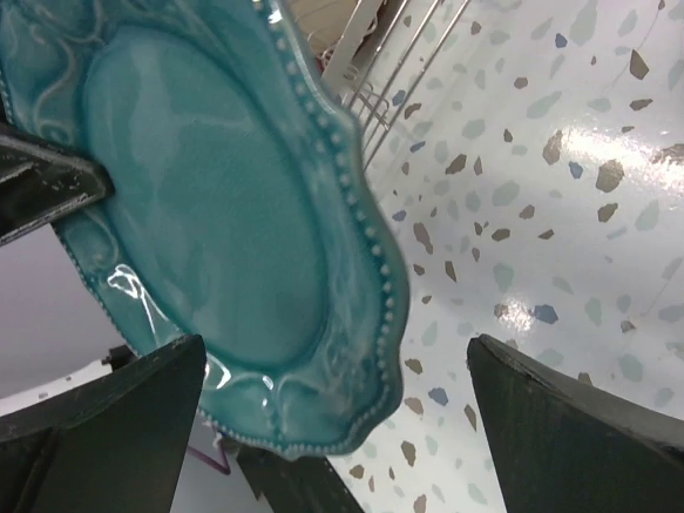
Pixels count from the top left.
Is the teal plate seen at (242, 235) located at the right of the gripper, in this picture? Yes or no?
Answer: No
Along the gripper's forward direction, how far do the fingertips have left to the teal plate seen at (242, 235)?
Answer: 3.3 cm
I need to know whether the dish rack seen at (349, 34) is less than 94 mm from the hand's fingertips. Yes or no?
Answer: No
